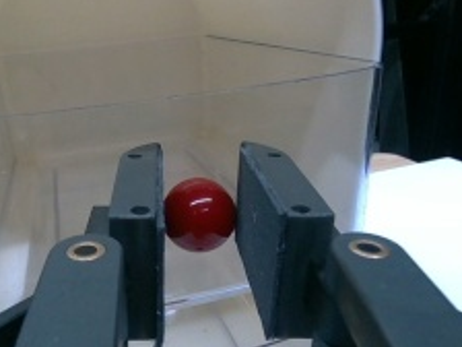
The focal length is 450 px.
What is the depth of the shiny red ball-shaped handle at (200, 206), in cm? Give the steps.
Actual size: about 1.6 cm
Opposite edges: (200, 178), (200, 250)
Size in pixels = 250 - 178 = 72 px
Depth = focal length * actual size / size in pixels = 450 * 1.6 / 72 = 10.0 cm
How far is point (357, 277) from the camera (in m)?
0.07
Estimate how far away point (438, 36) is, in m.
1.32
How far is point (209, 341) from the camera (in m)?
0.24
